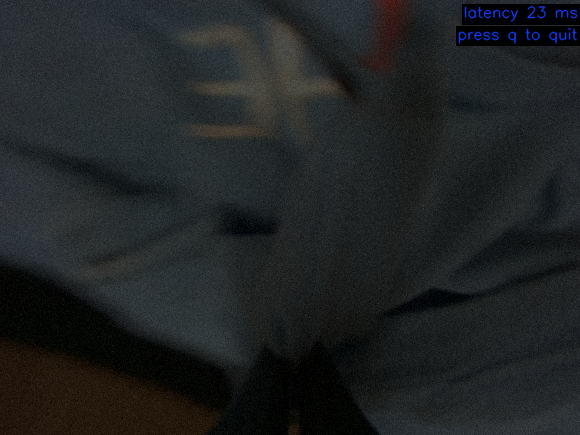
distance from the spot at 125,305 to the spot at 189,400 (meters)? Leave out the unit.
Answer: 0.053
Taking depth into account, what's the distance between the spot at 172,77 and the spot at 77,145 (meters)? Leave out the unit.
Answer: 0.046
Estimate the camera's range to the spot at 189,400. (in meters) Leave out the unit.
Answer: 0.177
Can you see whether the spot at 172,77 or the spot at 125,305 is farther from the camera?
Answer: spot at 125,305
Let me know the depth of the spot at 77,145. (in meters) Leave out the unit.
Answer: 0.143
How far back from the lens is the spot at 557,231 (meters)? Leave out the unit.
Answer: 0.122
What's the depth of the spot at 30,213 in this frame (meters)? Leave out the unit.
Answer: 0.156
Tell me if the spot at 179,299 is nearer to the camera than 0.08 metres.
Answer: No.
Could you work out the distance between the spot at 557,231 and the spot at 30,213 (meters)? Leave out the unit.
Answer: 0.192
